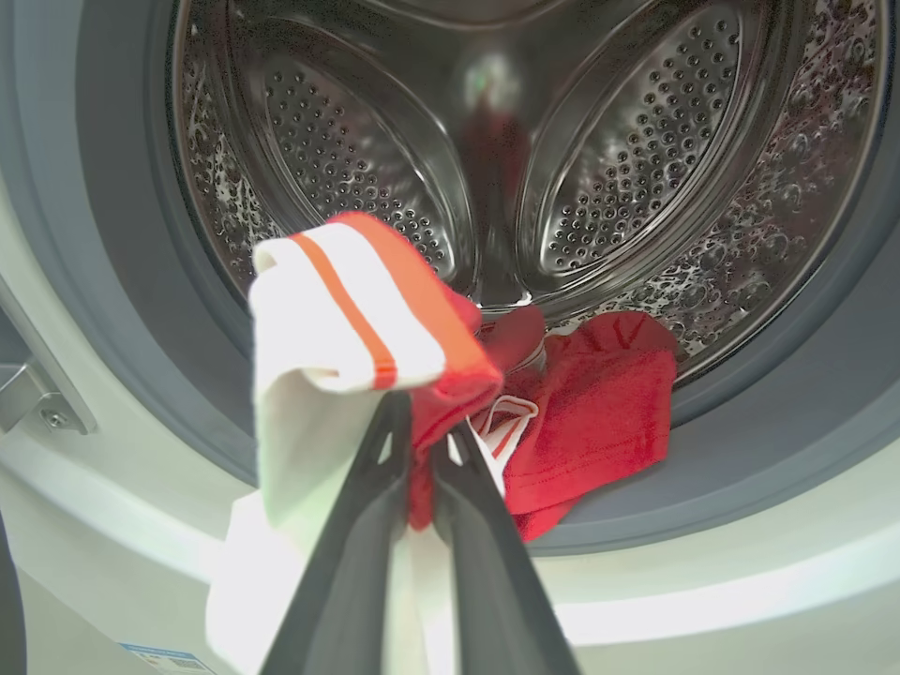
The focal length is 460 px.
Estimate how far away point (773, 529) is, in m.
0.209
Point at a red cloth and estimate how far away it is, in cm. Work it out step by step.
Position in the image: (596, 437)
Endpoints: (511, 456), (673, 354)
Size in the image = √((673 − 511)² + (456 − 354)²) = 191 px
Physical size ≈ 10.7 cm
Distance from the camera = focal length × physical size ÷ size in the image = 460 × 10.7 ÷ 191 = 25.8 cm
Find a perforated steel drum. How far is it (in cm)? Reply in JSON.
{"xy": [604, 151], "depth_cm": 43.1}
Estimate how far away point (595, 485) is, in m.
0.230
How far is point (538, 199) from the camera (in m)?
0.464
